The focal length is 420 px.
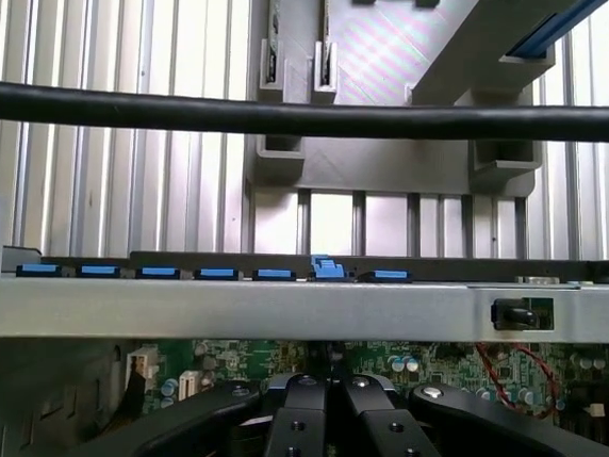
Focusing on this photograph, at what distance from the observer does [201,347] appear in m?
0.266

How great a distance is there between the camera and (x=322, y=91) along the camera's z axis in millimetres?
280

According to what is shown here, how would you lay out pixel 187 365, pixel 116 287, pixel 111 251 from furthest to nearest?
pixel 111 251 > pixel 187 365 > pixel 116 287

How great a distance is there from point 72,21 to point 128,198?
0.138m

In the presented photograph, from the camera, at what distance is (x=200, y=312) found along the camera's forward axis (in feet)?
0.392

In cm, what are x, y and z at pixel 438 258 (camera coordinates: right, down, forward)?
(9.1, 2.1, 28.9)

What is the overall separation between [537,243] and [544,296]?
0.674 ft

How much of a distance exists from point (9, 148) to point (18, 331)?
0.233 metres

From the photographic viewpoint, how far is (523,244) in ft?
1.013

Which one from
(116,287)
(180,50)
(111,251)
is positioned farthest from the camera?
(180,50)

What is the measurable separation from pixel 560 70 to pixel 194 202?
11.61 inches

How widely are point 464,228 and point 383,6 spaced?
0.174m

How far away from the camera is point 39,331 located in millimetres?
116

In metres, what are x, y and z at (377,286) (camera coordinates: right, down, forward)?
(0.022, 0.017, 0.125)

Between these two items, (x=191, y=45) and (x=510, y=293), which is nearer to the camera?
(x=510, y=293)

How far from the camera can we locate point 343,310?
0.123 m

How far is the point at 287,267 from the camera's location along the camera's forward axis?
0.278 metres

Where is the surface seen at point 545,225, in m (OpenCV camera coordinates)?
(0.178, -0.002, 0.312)

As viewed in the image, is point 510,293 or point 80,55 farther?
point 80,55

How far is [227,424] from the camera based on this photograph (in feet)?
0.322

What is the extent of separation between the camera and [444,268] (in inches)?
11.25

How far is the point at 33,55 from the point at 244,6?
0.515 ft

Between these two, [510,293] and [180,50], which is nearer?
[510,293]
